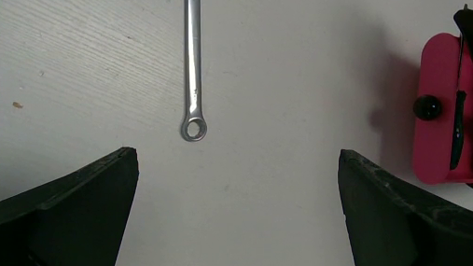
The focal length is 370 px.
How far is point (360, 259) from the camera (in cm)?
12.0
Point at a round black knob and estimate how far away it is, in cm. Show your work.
Position in the image: (426, 108)
Endpoints: (427, 95), (427, 119)
Size in pixels = 119 - 95 = 24 px
Real size ~ 2.8 cm
Distance from the camera = focal length * real size / size in pixels = 370 * 2.8 / 24 = 43.2 cm
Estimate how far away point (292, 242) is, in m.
0.42
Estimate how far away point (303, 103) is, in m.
0.42
